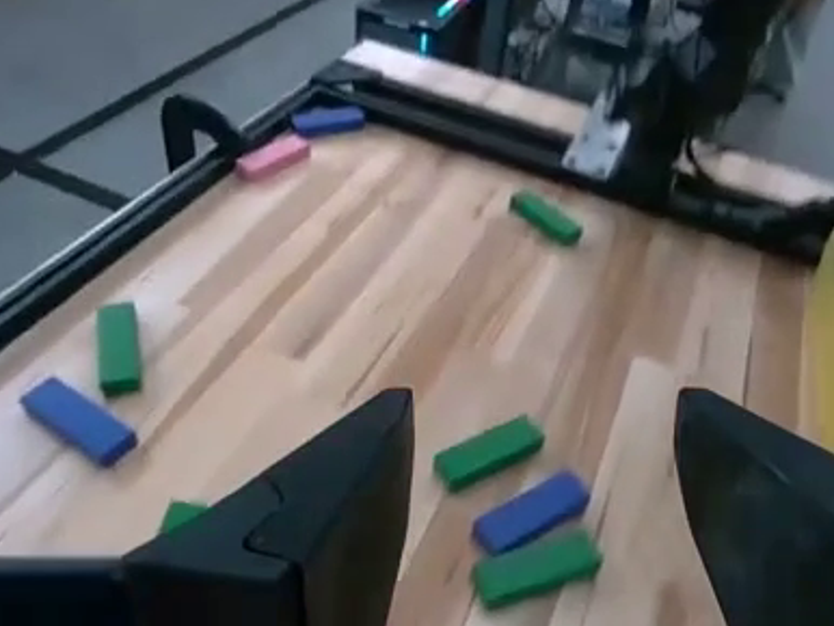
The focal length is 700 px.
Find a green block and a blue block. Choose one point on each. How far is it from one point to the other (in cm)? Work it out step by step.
Green block: pixel (519, 575), depth ≈ 40.0 cm
Blue block: pixel (59, 406), depth ≈ 43.5 cm
Offset in the image plane ≈ 30.0 cm
Depth offset = 43.5 − 40.0 = 3.5 cm
Distance = √(offset in the image plane² + depth offset²) = √(30.0² + 3.5²) = 30.2 cm
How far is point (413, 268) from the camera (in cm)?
60.2
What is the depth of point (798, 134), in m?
2.70
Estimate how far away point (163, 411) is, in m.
0.46
